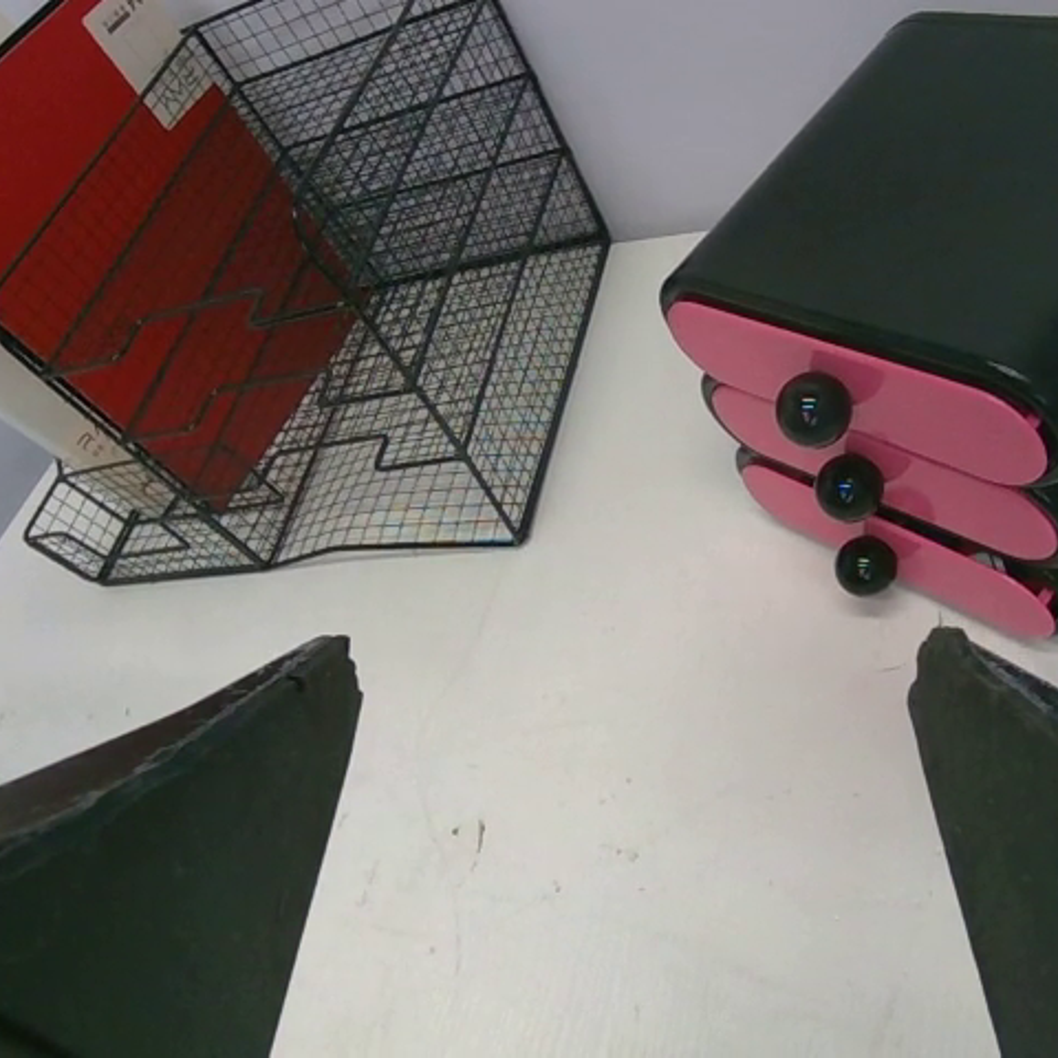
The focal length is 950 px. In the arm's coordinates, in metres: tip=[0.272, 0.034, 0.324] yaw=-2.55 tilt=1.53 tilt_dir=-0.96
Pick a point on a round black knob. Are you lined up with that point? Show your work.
Round black knob: pixel (814, 397)
Going straight down, the gripper lands at: (927, 1013)
Gap right in the picture ≈ 0.013 m (measured in the arm's xy plane; from this camera angle, the point appears left of the landing spot)
Gap up in the picture ≈ 0.186 m
Picture right, in the arm's axes = (cos(yaw), sin(yaw)) = (cos(-2.55), sin(-2.55)) = (-0.830, -0.558)
Picture up, in the arm's axes = (-sin(yaw), cos(yaw)) = (0.558, -0.830)
Move = gap right · picture right + gap up · picture up = 0.013 · (-0.830, -0.558) + 0.186 · (0.558, -0.830) = (0.093, -0.162) m
Goal = tip + move = (0.272, 0.034) + (0.093, -0.162) = (0.365, -0.128) m
Distance to move = √(0.093² + (-0.162)²) = 0.187 m
Lined up (within 0.02 m)? 0.187 ≥ 0.02, so no
